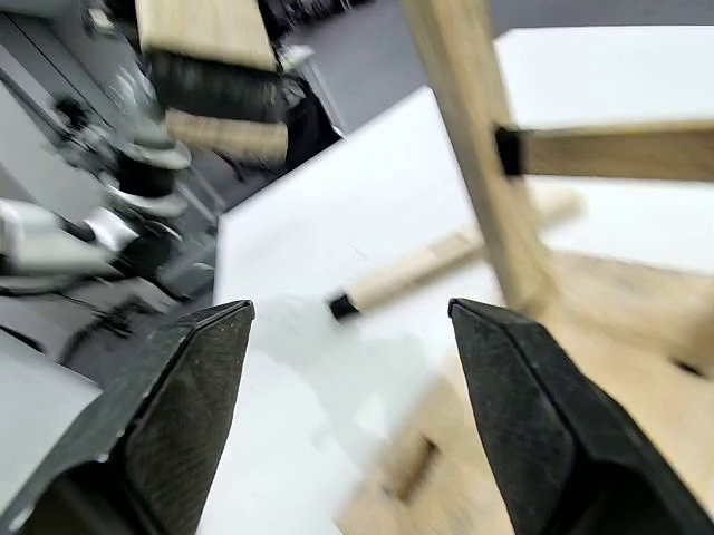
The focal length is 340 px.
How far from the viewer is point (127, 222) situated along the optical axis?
32.7 cm

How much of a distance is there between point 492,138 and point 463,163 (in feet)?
0.057

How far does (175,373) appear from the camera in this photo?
61 millimetres

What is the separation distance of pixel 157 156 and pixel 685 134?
1.106ft

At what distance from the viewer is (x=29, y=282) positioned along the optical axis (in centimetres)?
29.5

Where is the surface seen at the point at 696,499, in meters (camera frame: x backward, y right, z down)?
(-0.044, 0.047, 0.029)

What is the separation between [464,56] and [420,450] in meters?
0.208

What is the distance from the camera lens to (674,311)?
0.187m

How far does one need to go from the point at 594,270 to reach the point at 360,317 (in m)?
0.192

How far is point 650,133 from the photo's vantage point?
130 mm

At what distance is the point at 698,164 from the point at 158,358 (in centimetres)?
18.7

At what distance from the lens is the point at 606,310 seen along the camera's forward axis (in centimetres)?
20.4

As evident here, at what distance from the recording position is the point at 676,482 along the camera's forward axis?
46 millimetres

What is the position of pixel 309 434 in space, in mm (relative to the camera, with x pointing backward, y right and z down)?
(-276, -36, 119)

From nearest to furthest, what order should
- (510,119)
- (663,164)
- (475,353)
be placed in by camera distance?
(475,353) < (663,164) < (510,119)

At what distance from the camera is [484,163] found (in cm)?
17.3

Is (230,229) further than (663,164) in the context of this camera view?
Yes

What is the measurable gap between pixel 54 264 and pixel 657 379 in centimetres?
44.3

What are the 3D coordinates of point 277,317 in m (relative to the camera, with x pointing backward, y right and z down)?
(-0.397, -0.090, 0.034)

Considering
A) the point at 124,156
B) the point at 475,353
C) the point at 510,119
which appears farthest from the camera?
the point at 124,156

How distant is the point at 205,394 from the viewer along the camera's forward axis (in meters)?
0.072

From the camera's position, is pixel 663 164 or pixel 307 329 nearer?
pixel 663 164

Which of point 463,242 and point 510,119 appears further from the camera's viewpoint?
point 463,242
